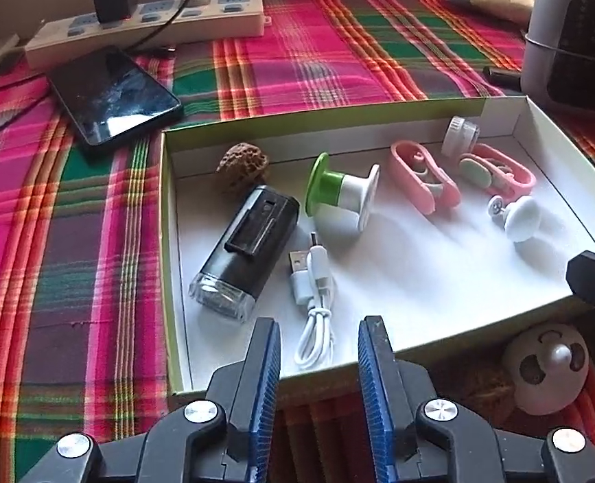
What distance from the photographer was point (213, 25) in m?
0.358

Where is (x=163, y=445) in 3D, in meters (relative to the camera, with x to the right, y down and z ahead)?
(-0.025, 0.038, 0.069)

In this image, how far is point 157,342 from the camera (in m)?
0.178

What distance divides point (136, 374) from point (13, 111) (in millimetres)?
282

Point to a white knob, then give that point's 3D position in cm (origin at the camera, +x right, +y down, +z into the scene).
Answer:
(520, 219), at (11.7, -1.1, 20.1)

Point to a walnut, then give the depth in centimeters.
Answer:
(243,163), 21.1 centimeters

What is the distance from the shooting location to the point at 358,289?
0.642 ft

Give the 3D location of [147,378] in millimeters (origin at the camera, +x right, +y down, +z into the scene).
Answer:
(-64, 59, 167)

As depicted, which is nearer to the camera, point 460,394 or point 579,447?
point 579,447

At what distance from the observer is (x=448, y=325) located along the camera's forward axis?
183 mm

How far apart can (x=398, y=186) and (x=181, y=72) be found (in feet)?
0.689

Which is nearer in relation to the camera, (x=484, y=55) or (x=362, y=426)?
(x=362, y=426)

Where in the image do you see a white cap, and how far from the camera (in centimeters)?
(462, 134), 23.6 centimeters

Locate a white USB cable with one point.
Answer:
(313, 312)

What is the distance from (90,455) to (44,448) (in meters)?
0.116

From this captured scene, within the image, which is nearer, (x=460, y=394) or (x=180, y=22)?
(x=460, y=394)

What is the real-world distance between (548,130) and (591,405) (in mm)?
175

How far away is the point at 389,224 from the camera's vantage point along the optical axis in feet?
0.723

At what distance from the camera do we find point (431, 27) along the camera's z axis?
1.340 feet

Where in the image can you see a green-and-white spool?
[342,195]

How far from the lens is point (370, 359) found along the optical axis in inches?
3.85

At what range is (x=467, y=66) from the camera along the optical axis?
13.88 inches

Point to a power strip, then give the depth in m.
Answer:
[154, 24], 0.349 m
